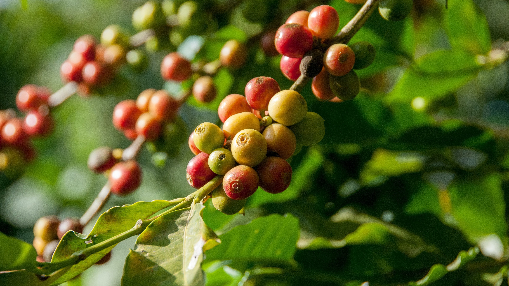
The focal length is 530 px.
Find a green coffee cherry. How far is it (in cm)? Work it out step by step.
Position in the image: (226, 202)
Edge pixels: (212, 194), (241, 209)
Size in the image = sqrt((241 - 212)^2 + (209 - 194)^2) = 33 px
True size ≈ 1.2 cm
Depth = focal length * true size / size in the image = 530 * 1.2 / 33 = 19.3 cm
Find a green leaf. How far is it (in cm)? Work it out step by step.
Position in the image: (104, 232)
Edge pixels: (51, 284), (178, 200)
Size in the image = sqrt((178 - 51)^2 + (284 - 200)^2) = 152 px
True size ≈ 5.8 cm
Depth = focal length * true size / size in the image = 530 * 5.8 / 152 = 20.2 cm
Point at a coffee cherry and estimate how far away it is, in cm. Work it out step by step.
Position in the image: (287, 107)
Edge pixels: (269, 108), (307, 106)
Size in the image = sqrt((307 - 269)^2 + (108 - 106)^2) = 38 px
True size ≈ 1.4 cm
Depth = focal length * true size / size in the image = 530 * 1.4 / 38 = 19.5 cm
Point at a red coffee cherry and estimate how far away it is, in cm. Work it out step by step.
Position in the image: (274, 174)
Edge pixels: (273, 157), (276, 193)
Size in the image = sqrt((276 - 273)^2 + (193 - 157)^2) = 36 px
True size ≈ 1.3 cm
Depth = focal length * true size / size in the image = 530 * 1.3 / 36 = 19.1 cm
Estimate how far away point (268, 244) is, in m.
0.270
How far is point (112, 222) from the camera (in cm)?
20.0
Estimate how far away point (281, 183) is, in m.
0.185
